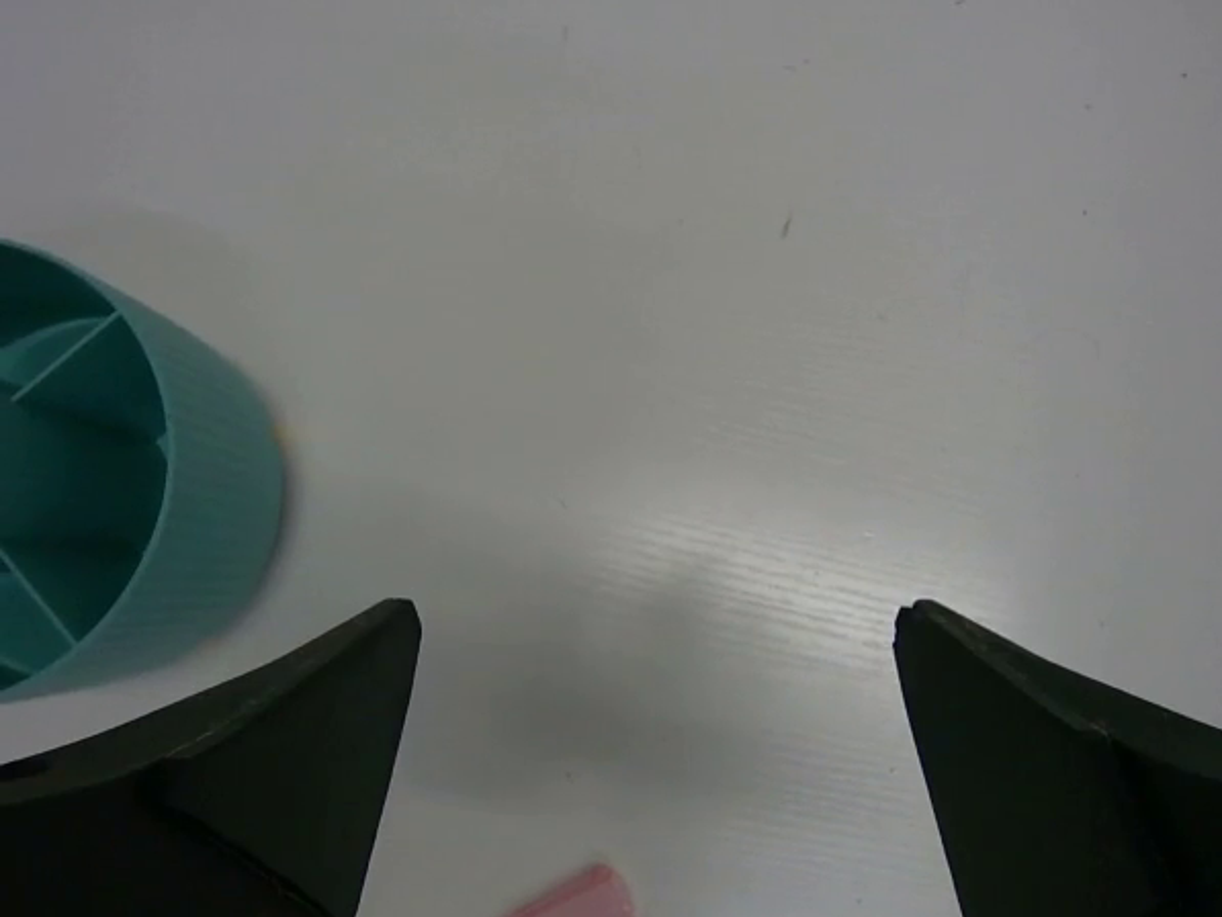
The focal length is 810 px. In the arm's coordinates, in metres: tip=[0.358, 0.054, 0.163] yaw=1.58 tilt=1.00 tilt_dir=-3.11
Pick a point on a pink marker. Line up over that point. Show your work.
Pink marker: at (584, 915)
Going straight down, the gripper lands at: (676, 619)
Offset right in the picture ~ -0.036 m
Offset up in the picture ~ -0.113 m
Picture right, in the arm's axes = (cos(yaw), sin(yaw)) = (cos(1.58), sin(1.58)) = (-0.009, 1.000)
Picture up, in the arm's axes = (-sin(yaw), cos(yaw)) = (-1.000, -0.009)
Move = offset right * picture right + offset up * picture up = -0.036 * (-0.009, 1.000) + (-0.113) * (-1.000, -0.009) = (0.113, -0.035) m
New position = tip + move = (0.358, 0.054) + (0.113, -0.035) = (0.471, 0.019) m
Distance to move = sqrt(0.113**2 + (-0.035)**2) = 0.118 m
Lined up before moving (within 0.02 m)? 0.118 >= 0.02, so no
